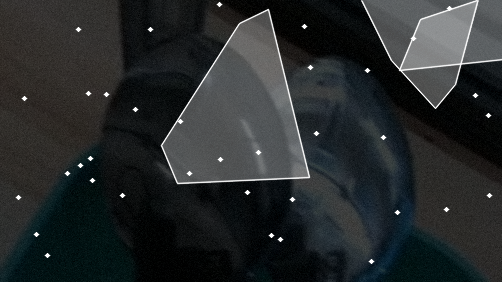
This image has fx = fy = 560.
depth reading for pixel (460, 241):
21.3 centimeters.
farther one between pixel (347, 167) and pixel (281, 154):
Pixel (347, 167).
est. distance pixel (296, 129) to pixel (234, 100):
3.1 centimeters.
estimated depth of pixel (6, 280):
9.2 centimeters.
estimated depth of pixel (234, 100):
10.1 centimeters.
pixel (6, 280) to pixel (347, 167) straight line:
7.5 centimeters.
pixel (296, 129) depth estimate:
12.9 centimeters.
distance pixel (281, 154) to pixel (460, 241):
13.2 centimeters.
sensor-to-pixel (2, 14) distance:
20.0 centimeters.
